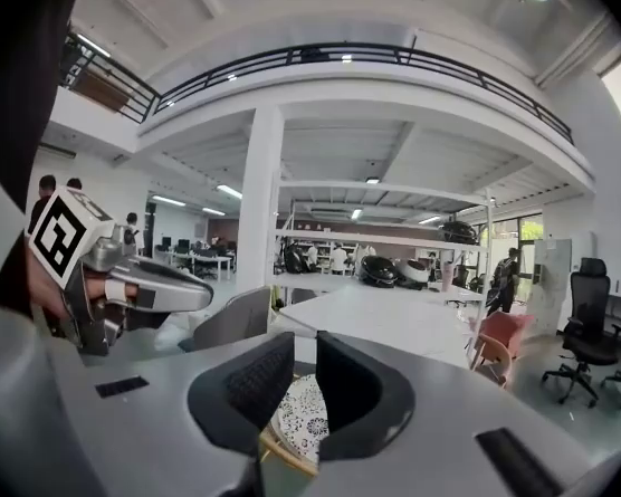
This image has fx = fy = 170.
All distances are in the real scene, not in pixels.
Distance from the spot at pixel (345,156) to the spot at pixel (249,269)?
About 236 centimetres.
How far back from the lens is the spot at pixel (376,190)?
About 131 centimetres.
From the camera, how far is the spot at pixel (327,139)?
About 213 centimetres.
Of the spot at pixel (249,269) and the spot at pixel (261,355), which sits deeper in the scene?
The spot at pixel (249,269).
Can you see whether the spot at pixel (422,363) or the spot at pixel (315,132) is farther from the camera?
The spot at pixel (315,132).
